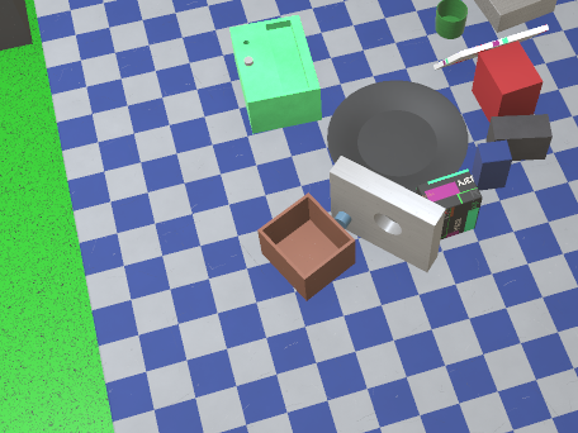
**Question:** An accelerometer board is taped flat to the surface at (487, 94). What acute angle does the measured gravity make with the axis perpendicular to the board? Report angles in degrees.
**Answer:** 90 degrees.

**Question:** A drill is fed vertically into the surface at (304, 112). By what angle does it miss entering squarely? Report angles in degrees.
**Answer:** 90 degrees.

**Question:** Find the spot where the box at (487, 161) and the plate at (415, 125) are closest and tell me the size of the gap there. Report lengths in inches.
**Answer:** 0.6 inches.

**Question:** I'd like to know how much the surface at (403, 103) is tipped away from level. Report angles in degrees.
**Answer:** 21 degrees.

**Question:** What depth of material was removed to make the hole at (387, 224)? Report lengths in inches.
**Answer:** 0.7 inches.

